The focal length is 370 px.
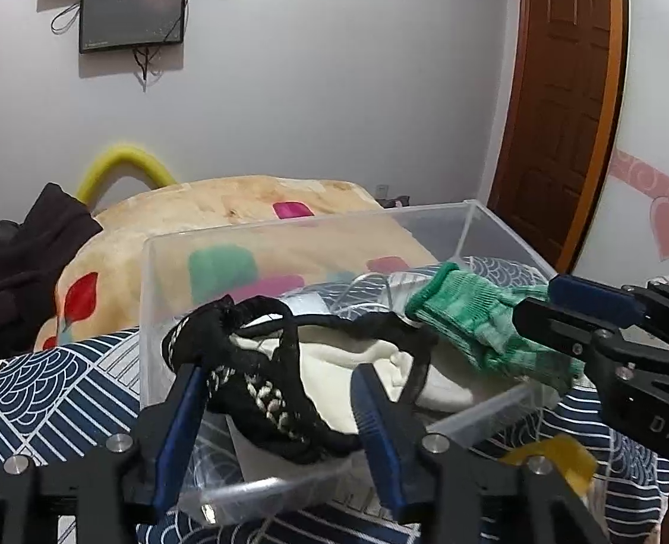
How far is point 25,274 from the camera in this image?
493mm

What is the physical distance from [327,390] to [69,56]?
148.1 centimetres

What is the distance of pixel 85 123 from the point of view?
3.532ft

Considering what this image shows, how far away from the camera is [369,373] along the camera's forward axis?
0.110 meters

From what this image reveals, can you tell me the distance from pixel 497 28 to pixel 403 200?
4.395ft

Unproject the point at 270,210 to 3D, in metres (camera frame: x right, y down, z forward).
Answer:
(-0.136, -0.134, 0.773)

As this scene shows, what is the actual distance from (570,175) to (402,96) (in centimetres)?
102.6

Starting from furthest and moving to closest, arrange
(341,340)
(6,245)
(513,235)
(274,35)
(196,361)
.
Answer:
(274,35)
(6,245)
(513,235)
(341,340)
(196,361)

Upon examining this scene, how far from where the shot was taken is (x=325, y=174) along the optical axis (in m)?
1.727

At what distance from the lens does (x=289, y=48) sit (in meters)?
1.318

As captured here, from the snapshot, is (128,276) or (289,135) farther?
(289,135)

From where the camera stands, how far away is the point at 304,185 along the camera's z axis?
0.903 m

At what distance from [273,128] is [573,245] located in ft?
4.335

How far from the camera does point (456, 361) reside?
0.627 feet

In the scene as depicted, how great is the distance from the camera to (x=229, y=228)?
223mm

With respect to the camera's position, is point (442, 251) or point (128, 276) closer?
point (442, 251)

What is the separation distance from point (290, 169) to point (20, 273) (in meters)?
1.283

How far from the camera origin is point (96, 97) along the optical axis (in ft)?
3.440

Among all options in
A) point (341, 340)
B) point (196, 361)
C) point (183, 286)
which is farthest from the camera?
point (183, 286)

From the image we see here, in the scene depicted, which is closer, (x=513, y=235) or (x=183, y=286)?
(x=183, y=286)

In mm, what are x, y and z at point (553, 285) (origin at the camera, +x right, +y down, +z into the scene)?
(120, 6, 173)

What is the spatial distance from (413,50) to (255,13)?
32.02 inches

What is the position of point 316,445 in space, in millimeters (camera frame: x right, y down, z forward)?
(-4, 56, 109)
